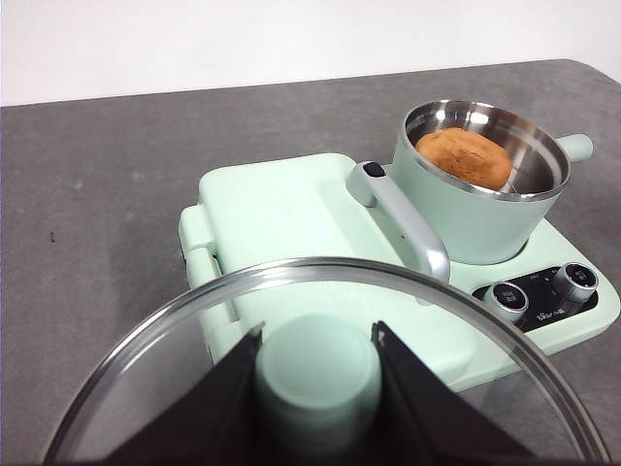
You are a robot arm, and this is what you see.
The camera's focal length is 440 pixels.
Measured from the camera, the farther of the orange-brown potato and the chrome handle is the orange-brown potato.
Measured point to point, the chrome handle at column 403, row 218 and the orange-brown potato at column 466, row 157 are 0.106 meters apart.
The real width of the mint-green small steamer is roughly 0.144 meters.
